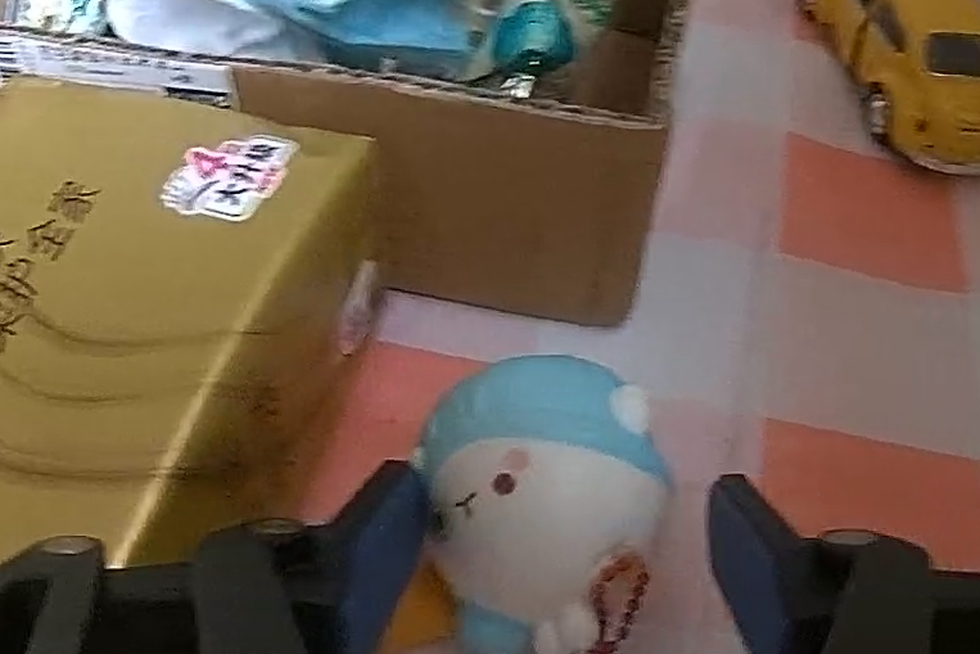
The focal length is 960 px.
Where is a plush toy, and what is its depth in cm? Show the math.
Pixel: (546, 474)
Opposite edges: (505, 361), (591, 652)
Size in the image = sqrt((591 - 505)^2 + (652 - 361)^2) = 303 px
Real size ≈ 4.7 cm
Depth = focal length * real size / size in the image = 960 * 4.7 / 303 = 14.9 cm
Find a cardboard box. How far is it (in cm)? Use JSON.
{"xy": [518, 207], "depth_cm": 20.3}
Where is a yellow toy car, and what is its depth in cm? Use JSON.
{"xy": [903, 22], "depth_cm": 28.4}
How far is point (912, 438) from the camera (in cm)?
21.3
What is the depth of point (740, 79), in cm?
31.3
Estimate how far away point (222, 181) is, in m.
0.17
